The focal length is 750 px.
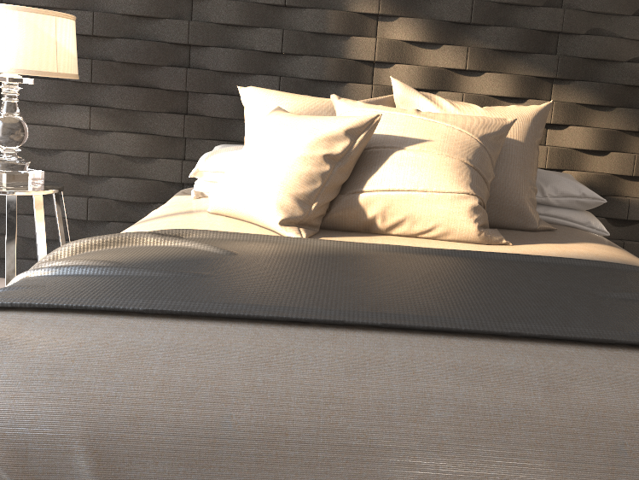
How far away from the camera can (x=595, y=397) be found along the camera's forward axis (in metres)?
1.29

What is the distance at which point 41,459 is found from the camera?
123 cm

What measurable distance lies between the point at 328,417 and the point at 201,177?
1787mm

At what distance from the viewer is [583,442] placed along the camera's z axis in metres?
1.23

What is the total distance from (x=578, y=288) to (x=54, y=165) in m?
2.45

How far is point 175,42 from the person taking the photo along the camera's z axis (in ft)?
10.6

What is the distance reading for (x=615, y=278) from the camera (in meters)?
1.87

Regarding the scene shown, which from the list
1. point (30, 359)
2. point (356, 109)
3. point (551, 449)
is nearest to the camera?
point (551, 449)

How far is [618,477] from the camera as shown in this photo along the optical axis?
121 centimetres

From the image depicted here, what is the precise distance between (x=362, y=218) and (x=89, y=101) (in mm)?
1619

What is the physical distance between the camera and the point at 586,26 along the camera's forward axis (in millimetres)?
3168

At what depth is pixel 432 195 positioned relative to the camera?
224 cm

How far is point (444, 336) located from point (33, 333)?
751mm

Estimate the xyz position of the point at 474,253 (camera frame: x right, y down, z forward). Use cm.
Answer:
(42, 4, 200)

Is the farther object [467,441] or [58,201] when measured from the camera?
[58,201]

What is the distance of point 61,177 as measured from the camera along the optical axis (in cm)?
337

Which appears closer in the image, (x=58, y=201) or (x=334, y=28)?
(x=58, y=201)

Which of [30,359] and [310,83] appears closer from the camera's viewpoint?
[30,359]

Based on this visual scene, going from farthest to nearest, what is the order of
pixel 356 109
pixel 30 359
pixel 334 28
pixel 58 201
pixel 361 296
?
pixel 334 28 → pixel 58 201 → pixel 356 109 → pixel 361 296 → pixel 30 359

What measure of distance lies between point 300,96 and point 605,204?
1.51 metres

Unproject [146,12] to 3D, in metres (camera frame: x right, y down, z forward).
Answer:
(-0.73, -0.96, 3.21)

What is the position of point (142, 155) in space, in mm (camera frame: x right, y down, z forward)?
(-767, -370, 3323)

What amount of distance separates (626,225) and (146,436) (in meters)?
2.72
